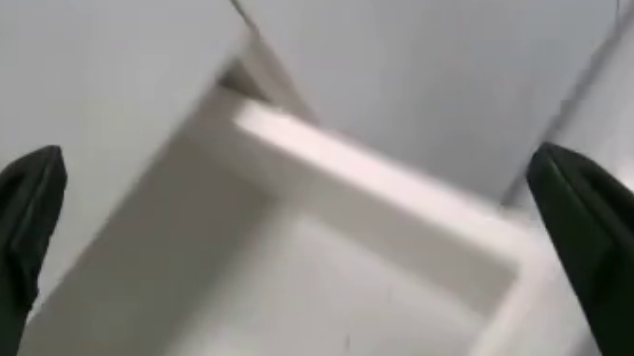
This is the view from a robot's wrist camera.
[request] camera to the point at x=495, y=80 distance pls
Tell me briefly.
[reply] Approximately 569 millimeters.
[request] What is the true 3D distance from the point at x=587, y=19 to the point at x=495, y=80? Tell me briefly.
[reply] My estimate is 195 millimeters.
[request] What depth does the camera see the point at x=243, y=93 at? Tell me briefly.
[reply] 356 millimeters from the camera.
